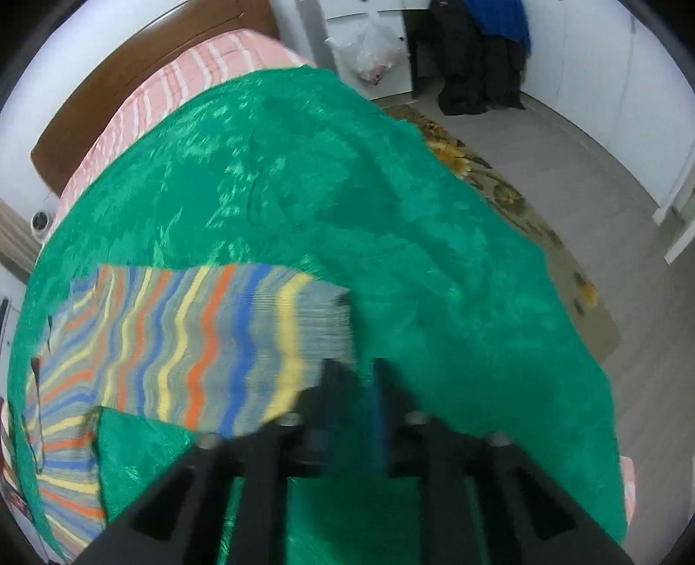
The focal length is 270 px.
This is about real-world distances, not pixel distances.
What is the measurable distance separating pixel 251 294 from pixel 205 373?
0.170 feet

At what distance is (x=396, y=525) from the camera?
0.279 ft

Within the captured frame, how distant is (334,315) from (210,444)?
78 mm

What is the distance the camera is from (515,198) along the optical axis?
2.539ft

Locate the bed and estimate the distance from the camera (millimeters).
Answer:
(304, 174), 195 millimeters

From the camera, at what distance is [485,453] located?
0.201ft

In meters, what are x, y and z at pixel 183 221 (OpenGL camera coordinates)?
(-0.148, 0.067, -0.198)

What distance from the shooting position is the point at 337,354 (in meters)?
0.120

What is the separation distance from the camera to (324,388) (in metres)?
0.096

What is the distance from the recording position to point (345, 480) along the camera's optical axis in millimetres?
98

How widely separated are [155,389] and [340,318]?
0.128 metres

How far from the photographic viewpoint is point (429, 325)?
0.127m

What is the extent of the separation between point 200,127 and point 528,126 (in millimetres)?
1513

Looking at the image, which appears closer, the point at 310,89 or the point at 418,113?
the point at 310,89

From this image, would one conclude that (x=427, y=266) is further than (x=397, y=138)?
No

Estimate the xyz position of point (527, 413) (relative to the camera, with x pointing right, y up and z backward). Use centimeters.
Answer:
(8.8, -5.7, -10.3)

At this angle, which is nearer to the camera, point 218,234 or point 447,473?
point 447,473

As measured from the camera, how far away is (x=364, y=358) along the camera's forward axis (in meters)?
0.121
